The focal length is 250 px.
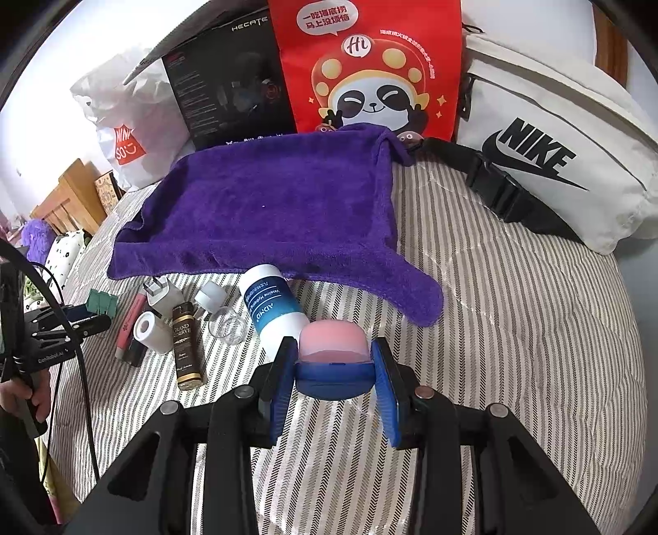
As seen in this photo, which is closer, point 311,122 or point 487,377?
point 487,377

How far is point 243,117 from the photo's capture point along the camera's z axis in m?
0.324

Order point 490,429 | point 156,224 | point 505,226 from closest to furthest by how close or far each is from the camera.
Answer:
point 490,429 < point 505,226 < point 156,224

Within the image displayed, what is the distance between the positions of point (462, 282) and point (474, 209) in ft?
0.343

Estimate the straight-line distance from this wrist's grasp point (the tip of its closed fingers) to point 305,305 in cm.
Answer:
7.2

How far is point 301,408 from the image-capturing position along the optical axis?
0.151m

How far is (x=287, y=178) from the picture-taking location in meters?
0.293

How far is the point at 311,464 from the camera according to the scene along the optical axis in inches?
5.06

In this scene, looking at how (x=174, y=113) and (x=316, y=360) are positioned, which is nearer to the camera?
(x=316, y=360)

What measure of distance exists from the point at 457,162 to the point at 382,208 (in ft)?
0.554

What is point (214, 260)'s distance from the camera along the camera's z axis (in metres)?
0.209

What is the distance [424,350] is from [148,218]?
360mm

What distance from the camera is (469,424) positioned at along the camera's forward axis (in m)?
0.062

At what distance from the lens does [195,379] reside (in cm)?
16.0

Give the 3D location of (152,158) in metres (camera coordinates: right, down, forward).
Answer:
(-0.335, -0.223, 0.335)

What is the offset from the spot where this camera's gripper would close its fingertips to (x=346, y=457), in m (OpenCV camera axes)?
(0.006, 0.074, 0.001)

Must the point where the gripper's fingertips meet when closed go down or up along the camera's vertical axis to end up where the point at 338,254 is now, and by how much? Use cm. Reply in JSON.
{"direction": "up", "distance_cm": 5.4}

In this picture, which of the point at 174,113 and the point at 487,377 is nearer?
the point at 487,377

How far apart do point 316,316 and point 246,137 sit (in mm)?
339

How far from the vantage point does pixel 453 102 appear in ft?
0.785

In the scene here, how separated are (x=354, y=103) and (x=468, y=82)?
154 mm

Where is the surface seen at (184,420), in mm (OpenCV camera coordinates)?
(-48, 45, 61)

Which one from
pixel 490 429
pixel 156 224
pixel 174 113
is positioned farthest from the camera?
pixel 174 113

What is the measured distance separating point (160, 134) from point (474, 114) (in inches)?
19.54

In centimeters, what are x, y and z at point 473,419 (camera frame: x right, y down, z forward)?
(4.5, 4.5, 6.4)

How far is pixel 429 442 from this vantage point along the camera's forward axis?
0.053 metres

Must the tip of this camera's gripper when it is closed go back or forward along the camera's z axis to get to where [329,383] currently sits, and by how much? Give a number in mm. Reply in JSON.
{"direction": "back", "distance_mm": 28}
